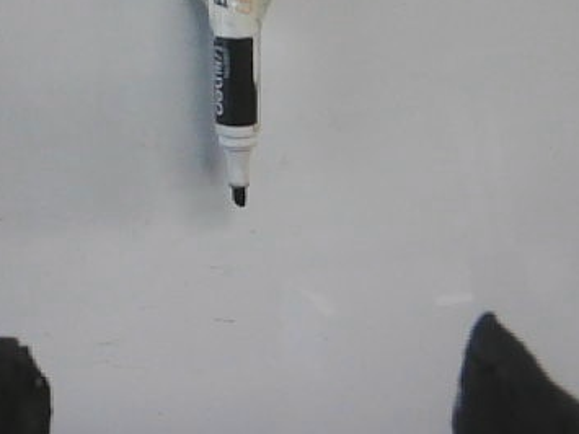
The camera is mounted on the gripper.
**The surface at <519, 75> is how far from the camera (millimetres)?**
287 millimetres

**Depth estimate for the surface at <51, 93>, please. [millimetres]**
267 millimetres

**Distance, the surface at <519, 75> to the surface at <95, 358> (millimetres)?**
189 millimetres

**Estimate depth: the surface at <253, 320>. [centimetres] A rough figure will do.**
31 centimetres

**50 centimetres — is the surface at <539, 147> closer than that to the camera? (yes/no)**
yes

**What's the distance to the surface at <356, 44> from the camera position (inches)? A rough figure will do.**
11 inches

